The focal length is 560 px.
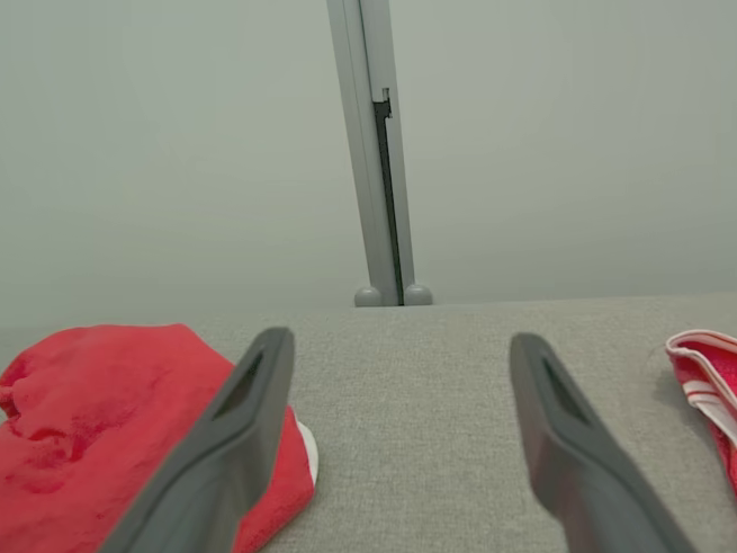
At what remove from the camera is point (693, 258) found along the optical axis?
0.667 meters

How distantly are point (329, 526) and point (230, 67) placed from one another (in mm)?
581

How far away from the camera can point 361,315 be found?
468mm

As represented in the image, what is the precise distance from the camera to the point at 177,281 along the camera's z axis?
82.4 centimetres

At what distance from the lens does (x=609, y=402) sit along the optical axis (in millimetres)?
309

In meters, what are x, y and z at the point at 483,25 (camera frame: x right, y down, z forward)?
(0.126, -0.274, 0.609)

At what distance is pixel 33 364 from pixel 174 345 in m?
0.070

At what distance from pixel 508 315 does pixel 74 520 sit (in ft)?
1.063

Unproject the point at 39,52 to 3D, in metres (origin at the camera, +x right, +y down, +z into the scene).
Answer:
(-0.405, -0.276, 0.716)

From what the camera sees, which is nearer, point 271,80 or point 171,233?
point 271,80

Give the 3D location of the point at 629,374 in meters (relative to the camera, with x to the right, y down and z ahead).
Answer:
(0.165, 0.061, 0.332)

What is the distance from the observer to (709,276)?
67.2 cm

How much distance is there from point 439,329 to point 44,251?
685 millimetres

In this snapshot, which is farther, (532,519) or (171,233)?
(171,233)

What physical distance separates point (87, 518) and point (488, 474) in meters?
0.179

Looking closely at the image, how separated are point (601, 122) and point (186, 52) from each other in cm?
49.4

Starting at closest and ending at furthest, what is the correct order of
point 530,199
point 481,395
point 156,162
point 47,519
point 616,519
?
point 616,519
point 47,519
point 481,395
point 530,199
point 156,162

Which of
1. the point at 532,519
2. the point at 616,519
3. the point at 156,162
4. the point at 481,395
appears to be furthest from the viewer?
the point at 156,162

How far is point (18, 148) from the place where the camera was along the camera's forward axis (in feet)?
2.554

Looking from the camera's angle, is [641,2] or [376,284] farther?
[376,284]

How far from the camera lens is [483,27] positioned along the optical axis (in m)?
0.610

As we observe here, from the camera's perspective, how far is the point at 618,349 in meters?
0.360

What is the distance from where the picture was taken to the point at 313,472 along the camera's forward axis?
0.275 metres
